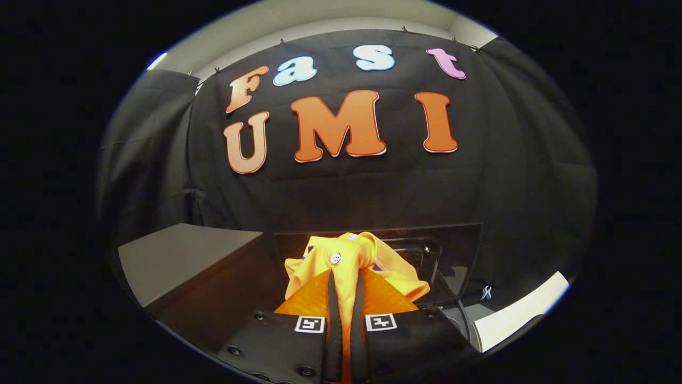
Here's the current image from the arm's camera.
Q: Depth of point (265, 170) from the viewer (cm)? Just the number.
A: 75.5
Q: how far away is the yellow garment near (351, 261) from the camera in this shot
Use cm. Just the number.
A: 12.7
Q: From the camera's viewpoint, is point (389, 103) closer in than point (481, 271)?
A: yep
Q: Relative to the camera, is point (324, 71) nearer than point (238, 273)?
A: nope
